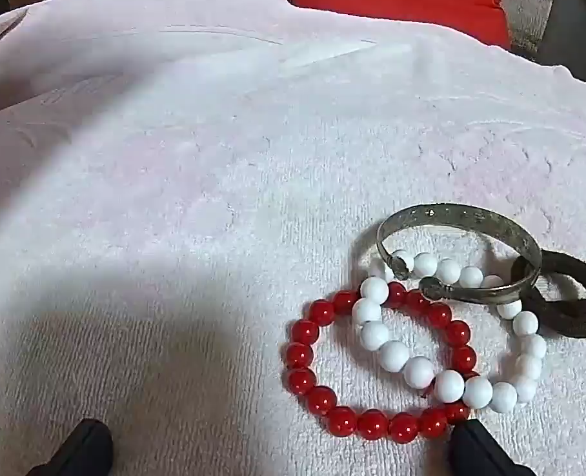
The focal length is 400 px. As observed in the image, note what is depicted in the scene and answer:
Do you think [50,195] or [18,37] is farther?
[18,37]

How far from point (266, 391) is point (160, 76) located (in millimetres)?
295

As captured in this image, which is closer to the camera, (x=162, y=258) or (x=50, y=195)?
(x=162, y=258)

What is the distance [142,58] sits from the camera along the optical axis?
13.68 inches

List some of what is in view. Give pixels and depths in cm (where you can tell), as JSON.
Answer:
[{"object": "silver cuff bangle", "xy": [459, 218]}, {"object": "red bead bracelet", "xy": [311, 376]}, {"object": "white towel", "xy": [148, 228], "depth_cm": 15.7}, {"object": "white bead bracelet", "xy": [524, 357]}]

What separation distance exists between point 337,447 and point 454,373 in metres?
0.041

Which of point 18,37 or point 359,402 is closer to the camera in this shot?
point 359,402

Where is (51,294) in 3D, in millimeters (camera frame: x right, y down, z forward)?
(-91, 18, 130)

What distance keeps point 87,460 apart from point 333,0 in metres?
0.661

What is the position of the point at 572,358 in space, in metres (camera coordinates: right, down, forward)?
(0.103, 0.039, 0.114)

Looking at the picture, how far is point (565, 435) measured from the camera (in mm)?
93

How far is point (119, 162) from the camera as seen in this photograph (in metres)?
0.194

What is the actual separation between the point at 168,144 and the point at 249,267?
0.103m

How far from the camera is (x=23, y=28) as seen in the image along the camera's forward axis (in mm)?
347

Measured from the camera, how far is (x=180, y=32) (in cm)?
36.5

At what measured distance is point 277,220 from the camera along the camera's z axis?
0.526 ft

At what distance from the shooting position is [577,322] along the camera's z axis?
0.371ft

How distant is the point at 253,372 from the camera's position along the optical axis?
113 millimetres
